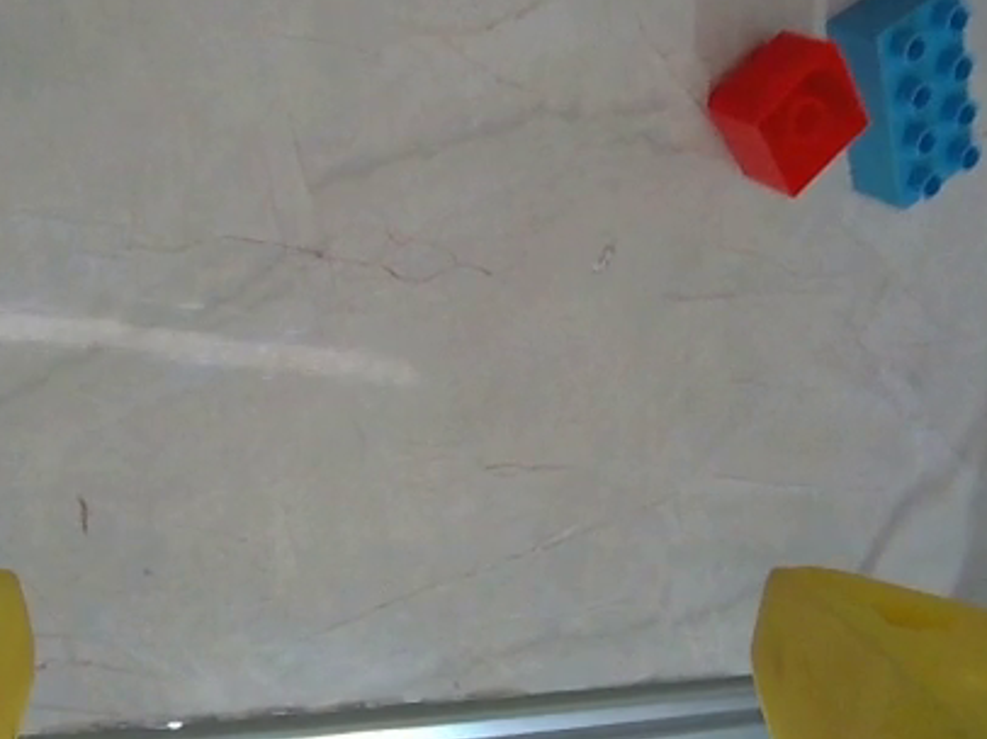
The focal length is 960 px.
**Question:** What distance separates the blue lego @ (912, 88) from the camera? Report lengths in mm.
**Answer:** Roughly 272 mm from the viewpoint.

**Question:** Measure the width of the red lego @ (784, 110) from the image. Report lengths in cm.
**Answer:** About 4.0 cm.

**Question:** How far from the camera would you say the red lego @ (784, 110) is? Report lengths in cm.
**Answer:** The camera is 25.7 cm from the red lego @ (784, 110).

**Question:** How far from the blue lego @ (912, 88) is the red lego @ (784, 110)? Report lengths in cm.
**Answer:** I get 4.7 cm.

